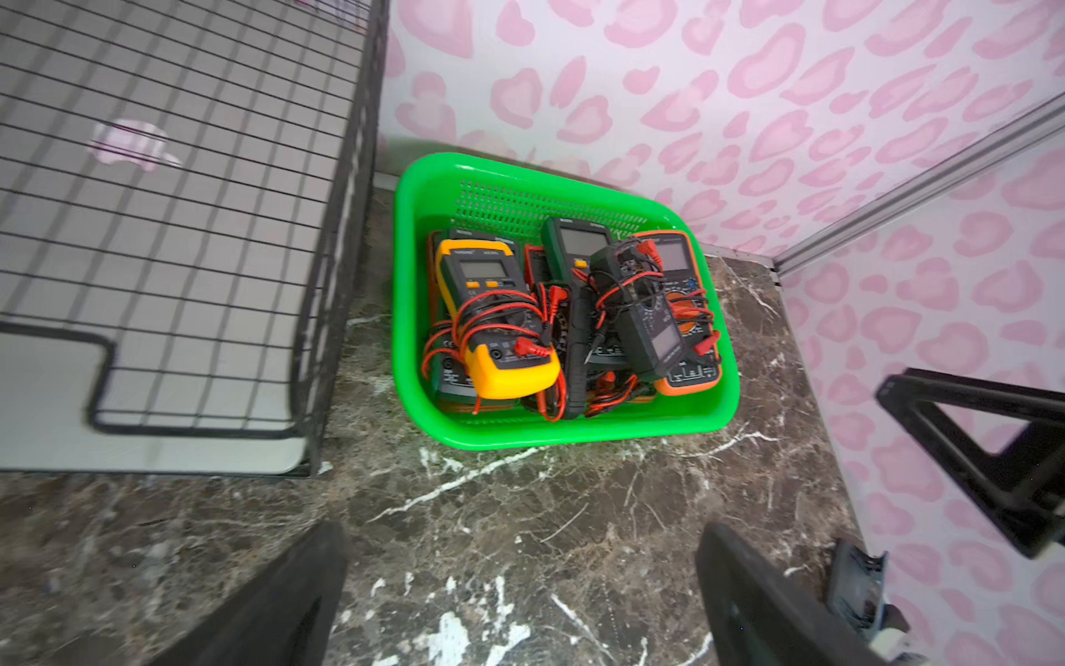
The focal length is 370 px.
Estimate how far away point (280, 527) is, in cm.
29.7
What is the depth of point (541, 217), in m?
0.428
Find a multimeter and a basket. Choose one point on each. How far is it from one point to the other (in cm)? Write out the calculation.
Multimeter: pixel (693, 376), depth ≈ 39.5 cm
Basket: pixel (456, 190), depth ≈ 37.3 cm
Gap in the image plane ≈ 30.4 cm
Depth gap = 39.5 − 37.3 = 2.2 cm
Straight-line distance = √(gap in the image plane² + depth gap²) = √(30.4² + 2.2²) = 30.5 cm
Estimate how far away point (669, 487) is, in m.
0.455
